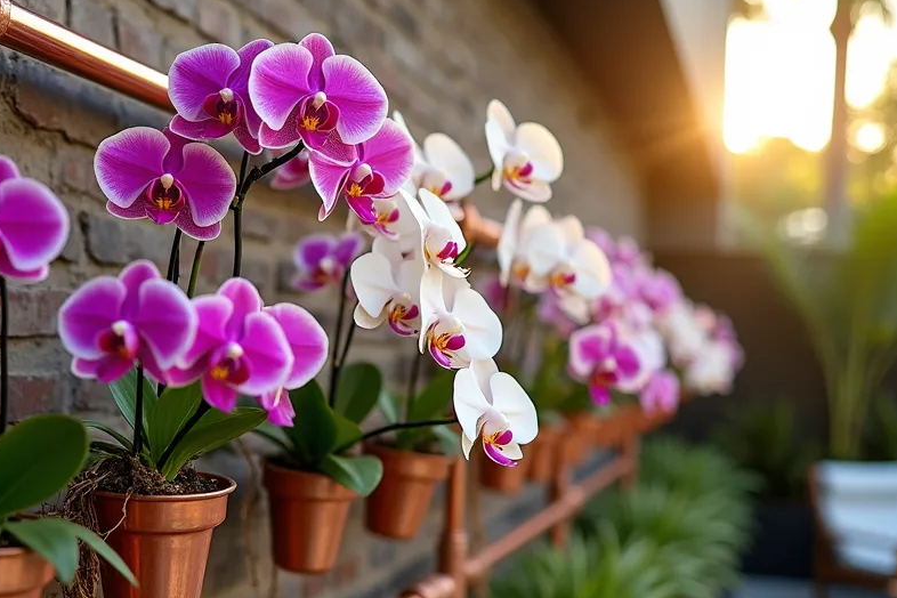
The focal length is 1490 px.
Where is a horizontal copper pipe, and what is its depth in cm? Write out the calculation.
Pixel: (547, 517)
Edges: (467, 575), (630, 458)
Apparent span = √((630 - 467)² + (575 - 458)²) = 201 px
Physical span ≈ 31.8 cm
Distance from the camera = focal length · physical span / apparent span = 1490 · 31.8 / 201 = 235.7 cm
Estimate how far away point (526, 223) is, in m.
1.606
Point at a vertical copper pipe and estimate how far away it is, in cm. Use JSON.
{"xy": [454, 559], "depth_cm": 181.1}
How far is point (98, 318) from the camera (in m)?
1.132
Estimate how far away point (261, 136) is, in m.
1.204
